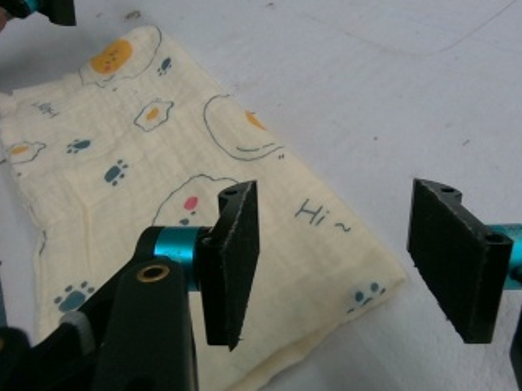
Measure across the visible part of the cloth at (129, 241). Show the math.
Physical size: about 15.0 cm
Endpoints: (39, 327), (260, 120)
Size in the image = sqrt((260 - 39)^2 + (327 - 120)^2) = 303 px
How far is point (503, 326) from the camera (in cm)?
12.2
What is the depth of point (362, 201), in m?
0.166
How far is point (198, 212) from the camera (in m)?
0.182
